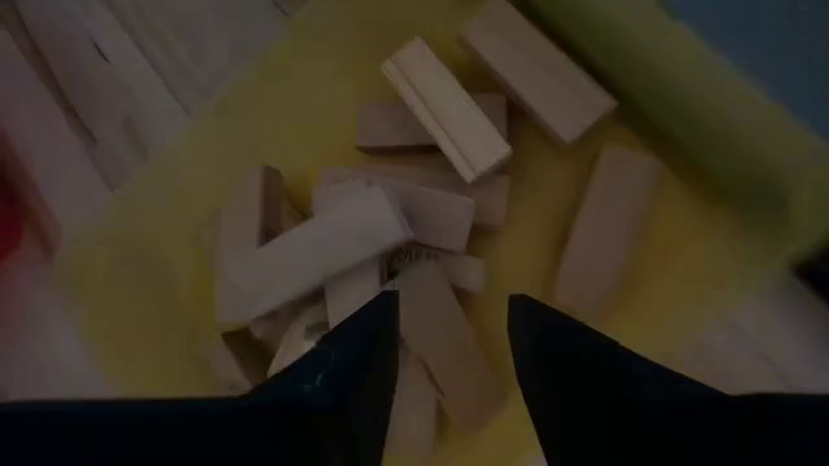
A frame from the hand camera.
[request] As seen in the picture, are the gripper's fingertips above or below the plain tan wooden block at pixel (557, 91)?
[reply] below
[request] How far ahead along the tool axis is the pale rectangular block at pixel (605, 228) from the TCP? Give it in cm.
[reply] 7.3 cm
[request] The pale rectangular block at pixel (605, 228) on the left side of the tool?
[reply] no
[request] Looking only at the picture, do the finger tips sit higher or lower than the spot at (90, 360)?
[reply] higher
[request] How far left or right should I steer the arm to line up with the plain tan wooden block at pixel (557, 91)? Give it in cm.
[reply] right: 4.8 cm
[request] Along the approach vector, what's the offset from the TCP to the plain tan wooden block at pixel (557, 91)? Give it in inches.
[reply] 3.6 in
